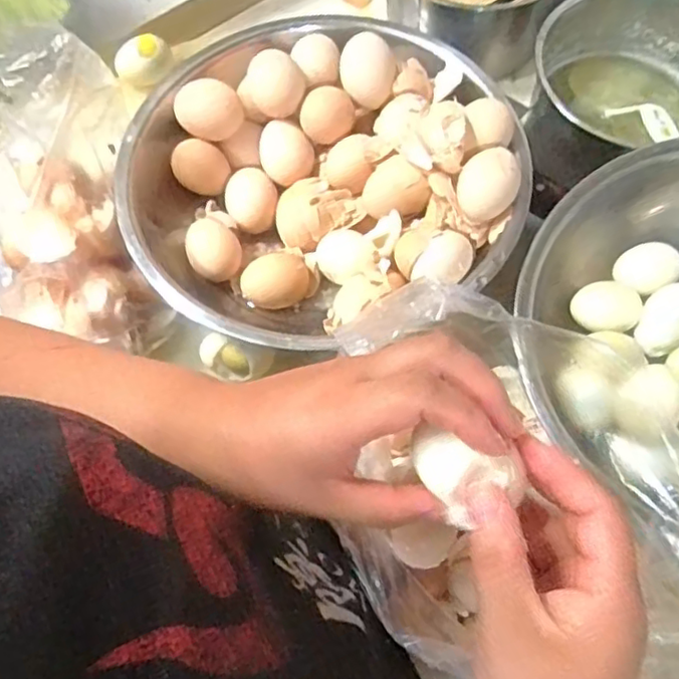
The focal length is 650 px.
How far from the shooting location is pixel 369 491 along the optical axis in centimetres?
27.0

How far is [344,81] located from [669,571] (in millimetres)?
419

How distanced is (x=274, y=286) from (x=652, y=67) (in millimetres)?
413

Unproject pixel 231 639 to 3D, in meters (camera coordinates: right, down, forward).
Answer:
(-0.034, 0.093, 0.197)

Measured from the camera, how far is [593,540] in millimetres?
246

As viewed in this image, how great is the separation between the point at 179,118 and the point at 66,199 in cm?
10.7

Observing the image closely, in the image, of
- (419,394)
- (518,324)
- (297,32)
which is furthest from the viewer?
(297,32)

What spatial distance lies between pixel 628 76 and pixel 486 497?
520 mm

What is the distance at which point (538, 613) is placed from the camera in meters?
0.230

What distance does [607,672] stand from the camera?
22.9cm

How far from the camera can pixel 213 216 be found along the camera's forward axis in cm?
51.6

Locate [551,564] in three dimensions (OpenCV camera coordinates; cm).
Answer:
(9.4, 10.0, 27.9)

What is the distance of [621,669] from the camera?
23.3 cm

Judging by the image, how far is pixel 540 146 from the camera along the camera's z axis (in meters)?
0.582

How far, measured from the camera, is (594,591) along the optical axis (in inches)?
9.31

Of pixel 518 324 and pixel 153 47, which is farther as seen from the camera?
pixel 153 47

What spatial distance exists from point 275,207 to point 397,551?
28.9 centimetres

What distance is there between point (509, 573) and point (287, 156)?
0.389m

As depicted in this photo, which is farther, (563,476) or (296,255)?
(296,255)

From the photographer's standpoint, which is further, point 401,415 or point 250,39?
point 250,39

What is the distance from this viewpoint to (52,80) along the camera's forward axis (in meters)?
0.445

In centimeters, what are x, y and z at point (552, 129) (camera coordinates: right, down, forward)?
(18.7, -18.4, 57.2)

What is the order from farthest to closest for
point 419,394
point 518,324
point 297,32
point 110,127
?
point 297,32 > point 110,127 > point 518,324 > point 419,394
